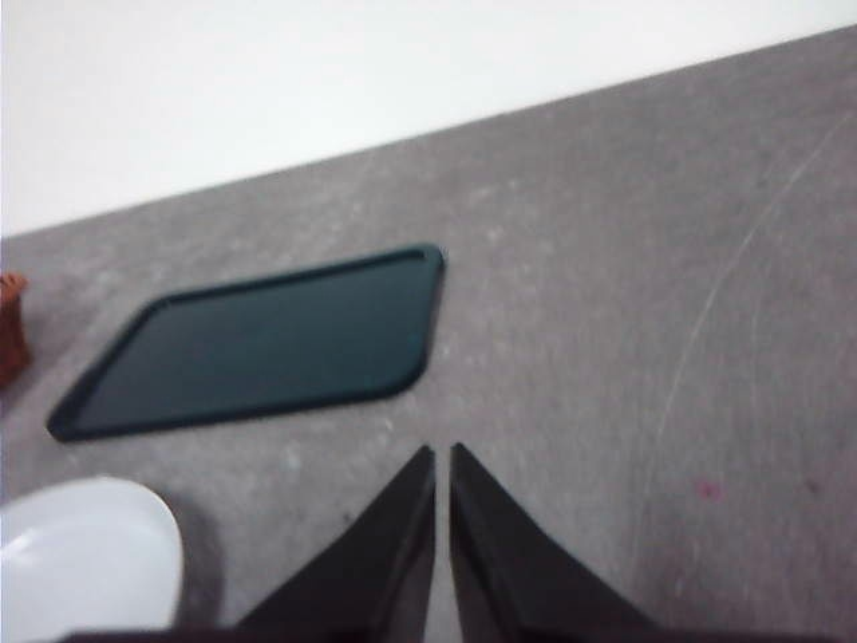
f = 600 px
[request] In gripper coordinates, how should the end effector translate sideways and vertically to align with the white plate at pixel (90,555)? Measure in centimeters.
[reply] The gripper should go 17.4cm to the left and 14.5cm down.
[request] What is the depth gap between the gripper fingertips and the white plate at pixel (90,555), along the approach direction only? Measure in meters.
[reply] 0.134m or so.
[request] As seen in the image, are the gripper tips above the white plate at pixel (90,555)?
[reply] Yes.
